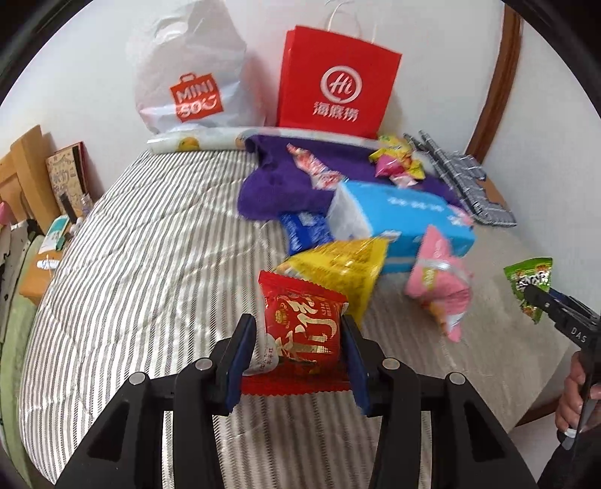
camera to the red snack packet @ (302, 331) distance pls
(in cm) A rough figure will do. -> Around 10 cm
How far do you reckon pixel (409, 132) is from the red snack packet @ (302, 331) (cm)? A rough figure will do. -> Around 71 cm
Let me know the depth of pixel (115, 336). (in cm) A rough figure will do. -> Around 13 cm
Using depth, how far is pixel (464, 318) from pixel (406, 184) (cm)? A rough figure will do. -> Around 25 cm
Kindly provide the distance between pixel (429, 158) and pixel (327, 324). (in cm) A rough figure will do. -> Around 57 cm
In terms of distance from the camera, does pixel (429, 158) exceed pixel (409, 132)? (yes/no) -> No
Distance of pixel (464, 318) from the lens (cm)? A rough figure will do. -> Around 19 cm
